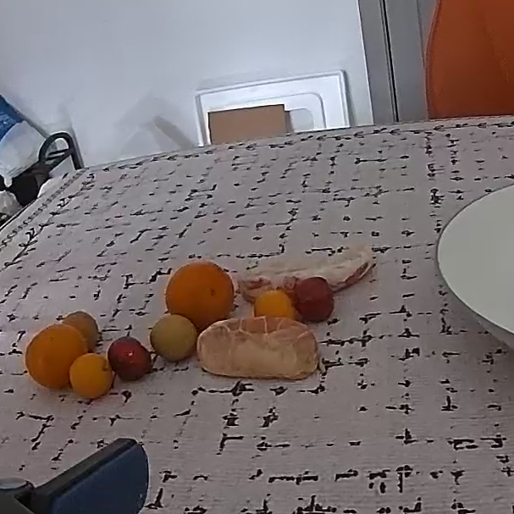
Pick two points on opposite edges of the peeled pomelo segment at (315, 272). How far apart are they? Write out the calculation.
Real size: about 8.5 cm
Endpoints: (238, 283), (373, 265)
Size in the image = sqrt((373 - 238)^2 + (283 - 265)^2) = 136 px
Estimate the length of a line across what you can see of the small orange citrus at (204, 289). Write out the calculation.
Real size: about 3.6 cm
Endpoints: (186, 317), (219, 267)
Size in the image = sqrt((219 - 186)^2 + (317 - 267)^2) = 60 px
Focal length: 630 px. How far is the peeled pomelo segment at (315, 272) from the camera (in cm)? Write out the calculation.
Depth = focal length * real size / size in the image = 630 * 8.5 / 136 = 39.4 cm
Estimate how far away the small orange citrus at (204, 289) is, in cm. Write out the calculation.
Depth = focal length * real size / size in the image = 630 * 3.6 / 60 = 37.8 cm
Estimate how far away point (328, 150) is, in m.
0.610
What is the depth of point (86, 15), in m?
1.721
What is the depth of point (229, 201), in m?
0.533
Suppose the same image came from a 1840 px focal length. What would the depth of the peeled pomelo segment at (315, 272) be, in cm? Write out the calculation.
Depth = focal length * real size / size in the image = 1840 * 8.5 / 136 = 115.0 cm
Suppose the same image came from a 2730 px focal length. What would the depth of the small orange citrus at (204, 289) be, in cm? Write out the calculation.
Depth = focal length * real size / size in the image = 2730 * 3.6 / 60 = 163.8 cm
